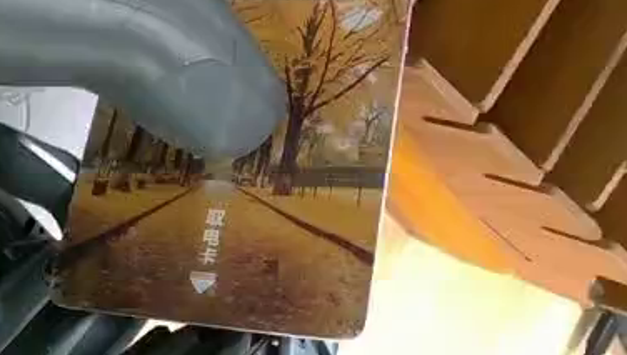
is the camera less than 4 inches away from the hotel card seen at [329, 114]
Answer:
no
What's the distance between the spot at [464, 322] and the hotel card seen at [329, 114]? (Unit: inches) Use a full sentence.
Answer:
The spot at [464, 322] and the hotel card seen at [329, 114] are 10.9 inches apart.
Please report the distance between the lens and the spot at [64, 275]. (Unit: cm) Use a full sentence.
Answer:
Along the camera's viewing axis, the spot at [64, 275] is 12.8 centimeters out.
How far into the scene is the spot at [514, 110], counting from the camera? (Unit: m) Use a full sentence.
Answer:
From the viewpoint of this photo, the spot at [514, 110] is 0.220 meters away.
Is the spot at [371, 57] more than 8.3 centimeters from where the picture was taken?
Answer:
yes
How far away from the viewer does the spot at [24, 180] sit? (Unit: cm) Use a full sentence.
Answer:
The distance from the camera to the spot at [24, 180] is 14.2 centimeters.
